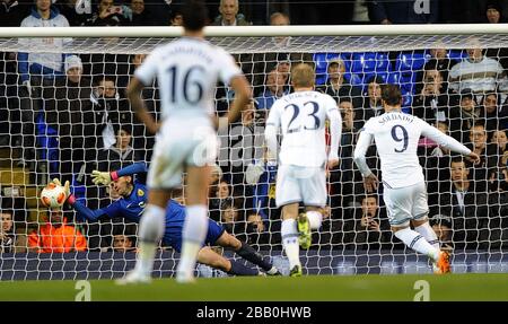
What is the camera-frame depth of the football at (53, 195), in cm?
1626.6
